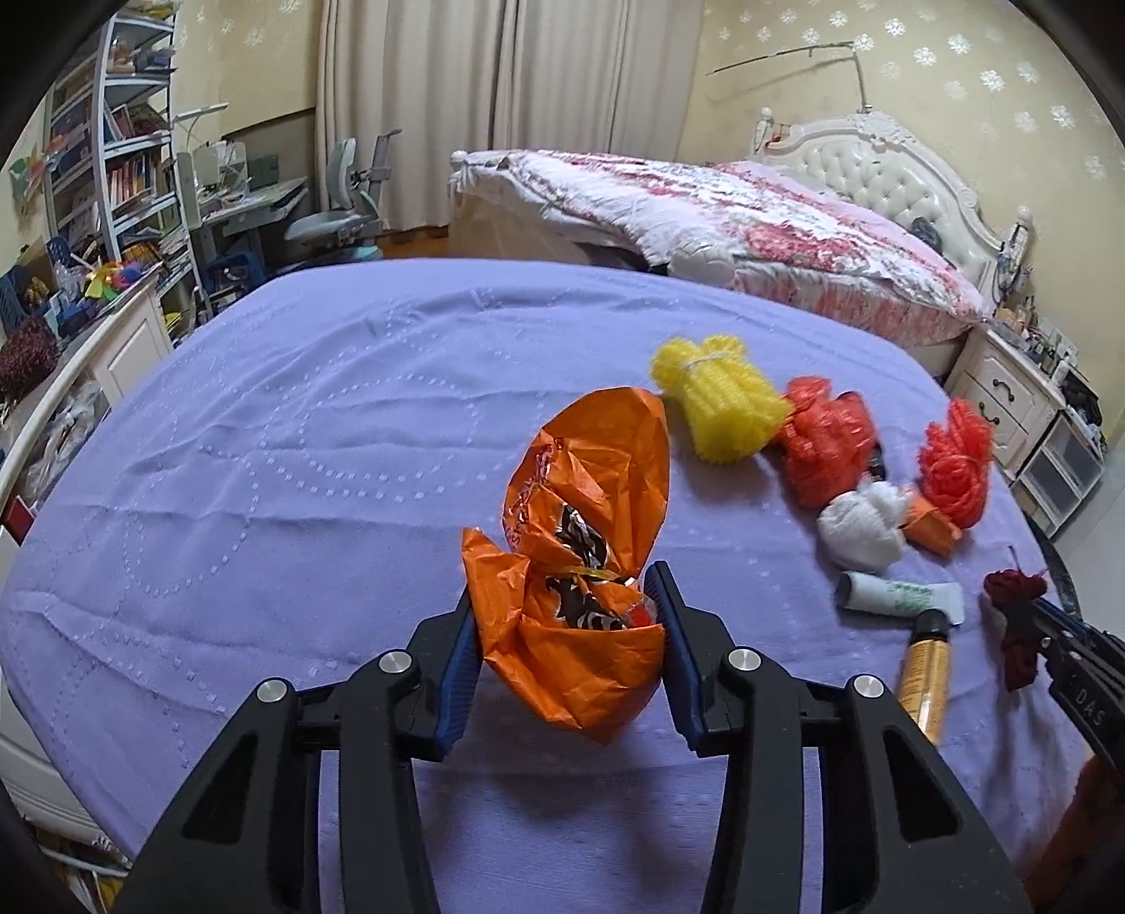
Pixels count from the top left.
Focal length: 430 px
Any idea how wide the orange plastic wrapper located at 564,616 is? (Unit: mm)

44 mm

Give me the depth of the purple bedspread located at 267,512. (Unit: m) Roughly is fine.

0.16 m

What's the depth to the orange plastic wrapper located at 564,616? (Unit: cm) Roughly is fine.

10 cm

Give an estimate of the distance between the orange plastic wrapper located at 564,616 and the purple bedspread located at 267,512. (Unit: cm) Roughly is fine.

15 cm

